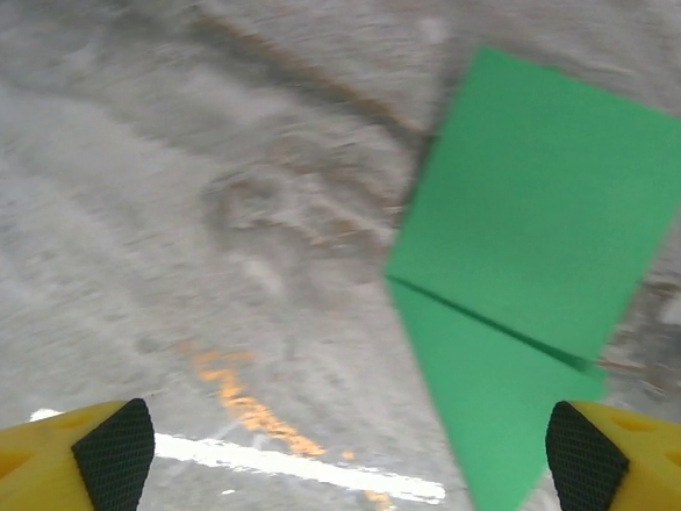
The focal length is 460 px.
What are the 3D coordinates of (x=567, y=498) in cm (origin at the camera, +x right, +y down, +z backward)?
(4.4, 4.8, -8.8)

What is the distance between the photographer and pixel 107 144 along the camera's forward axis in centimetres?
15.6

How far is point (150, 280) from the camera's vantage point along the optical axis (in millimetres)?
163

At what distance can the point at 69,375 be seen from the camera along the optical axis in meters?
0.160

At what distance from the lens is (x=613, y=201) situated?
0.169 metres

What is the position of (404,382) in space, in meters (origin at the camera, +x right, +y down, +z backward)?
(0.027, 0.053, -0.189)

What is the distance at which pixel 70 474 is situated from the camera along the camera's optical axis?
0.069 meters

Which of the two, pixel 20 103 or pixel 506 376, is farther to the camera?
pixel 506 376

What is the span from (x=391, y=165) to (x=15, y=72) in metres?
0.132

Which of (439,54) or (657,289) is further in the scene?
(657,289)

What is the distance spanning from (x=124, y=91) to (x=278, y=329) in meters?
0.100

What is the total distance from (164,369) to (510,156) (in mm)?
151

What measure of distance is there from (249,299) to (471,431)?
106mm

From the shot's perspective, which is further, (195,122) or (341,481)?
(341,481)

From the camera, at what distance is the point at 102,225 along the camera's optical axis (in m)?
0.158

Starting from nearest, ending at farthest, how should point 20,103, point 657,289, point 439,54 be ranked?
point 20,103
point 439,54
point 657,289

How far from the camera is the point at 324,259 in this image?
0.177 meters

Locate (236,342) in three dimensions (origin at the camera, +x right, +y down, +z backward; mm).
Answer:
(-39, 33, -172)

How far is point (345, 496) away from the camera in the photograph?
0.618ft

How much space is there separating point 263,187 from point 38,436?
0.365 ft

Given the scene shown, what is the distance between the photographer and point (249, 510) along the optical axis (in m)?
0.179

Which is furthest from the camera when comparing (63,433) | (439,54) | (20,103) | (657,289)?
(657,289)

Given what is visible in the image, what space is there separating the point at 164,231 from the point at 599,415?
14.1 centimetres
